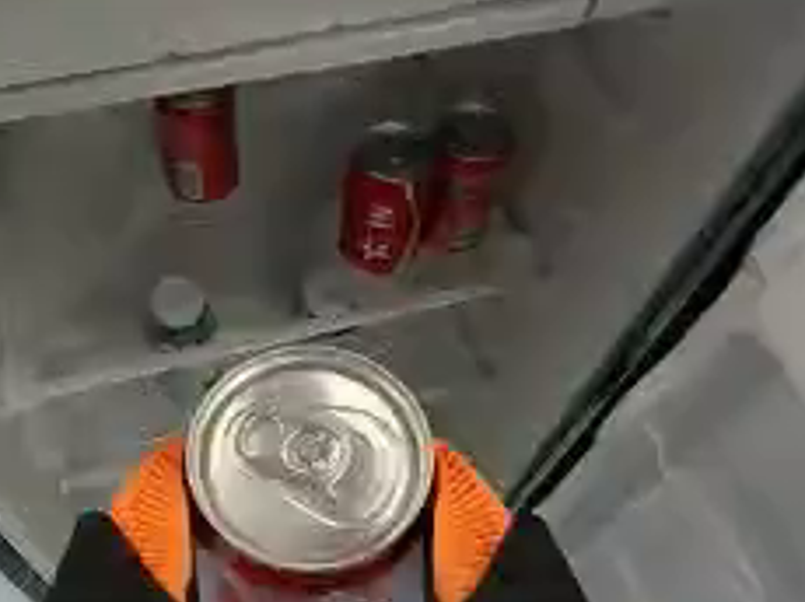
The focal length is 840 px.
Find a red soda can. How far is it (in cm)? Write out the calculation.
Position in the image: (386, 187)
Opposite edges: (376, 270), (394, 121)
Apparent size = sqrt((394 - 376)**2 + (270 - 121)**2) = 150 px
Actual size ~ 10.3 cm
Depth = focal length * actual size / apparent size = 840 * 10.3 / 150 = 57.7 cm
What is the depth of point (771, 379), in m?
0.36
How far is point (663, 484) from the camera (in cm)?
44.3
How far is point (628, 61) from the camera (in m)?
0.47
